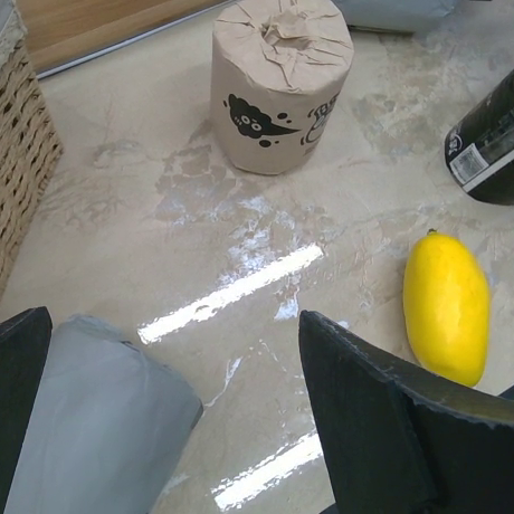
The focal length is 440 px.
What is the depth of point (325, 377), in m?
0.120
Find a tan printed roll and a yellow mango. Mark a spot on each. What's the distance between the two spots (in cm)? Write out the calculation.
Tan printed roll: at (283, 49), depth ≈ 31.5 cm
Yellow mango: at (447, 293), depth ≈ 32.3 cm
Offset in the image plane ≈ 21.7 cm
Depth offset = 32.3 - 31.5 = 0.8 cm
Straight-line distance = √(offset in the image plane² + depth offset²) = √(21.7² + 0.8²) = 21.7 cm
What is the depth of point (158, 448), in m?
0.248
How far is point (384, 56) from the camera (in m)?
0.471
